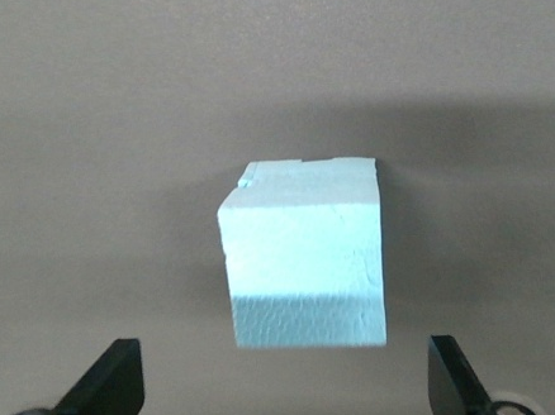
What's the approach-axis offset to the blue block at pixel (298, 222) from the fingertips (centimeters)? 0.8
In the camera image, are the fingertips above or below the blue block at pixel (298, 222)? below
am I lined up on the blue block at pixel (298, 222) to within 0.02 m no
